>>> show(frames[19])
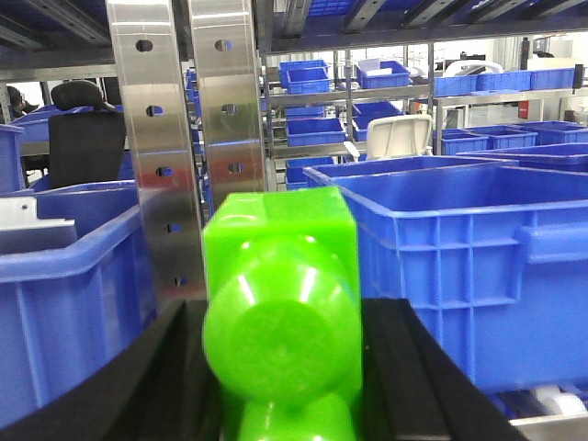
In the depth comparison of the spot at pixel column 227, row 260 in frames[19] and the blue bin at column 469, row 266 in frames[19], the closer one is the spot at pixel column 227, row 260 in frames[19].
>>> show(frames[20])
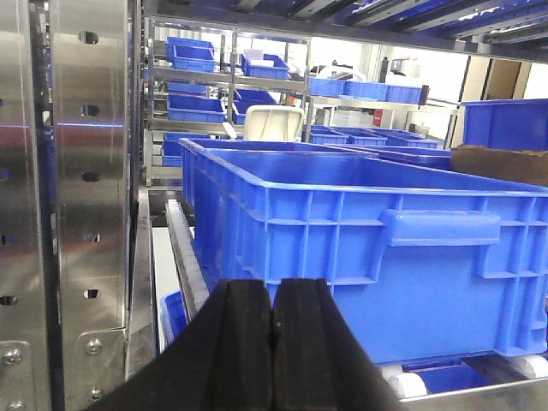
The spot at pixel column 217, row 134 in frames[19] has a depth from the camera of 33.6 cm.
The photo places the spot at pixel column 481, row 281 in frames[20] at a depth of 39.5 cm.
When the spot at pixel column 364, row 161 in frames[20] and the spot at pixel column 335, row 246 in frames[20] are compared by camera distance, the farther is the spot at pixel column 364, row 161 in frames[20].
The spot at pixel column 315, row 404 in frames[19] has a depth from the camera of 8.6 cm.
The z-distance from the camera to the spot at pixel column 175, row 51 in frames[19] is 36.0 cm.
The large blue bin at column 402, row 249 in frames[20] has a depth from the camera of 36.0 cm.
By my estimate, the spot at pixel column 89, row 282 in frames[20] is 30.6 cm from the camera.
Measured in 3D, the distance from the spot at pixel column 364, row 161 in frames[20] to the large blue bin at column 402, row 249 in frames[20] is 42.2 cm.
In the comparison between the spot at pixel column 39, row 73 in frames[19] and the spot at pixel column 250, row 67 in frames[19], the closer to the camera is the spot at pixel column 250, row 67 in frames[19].
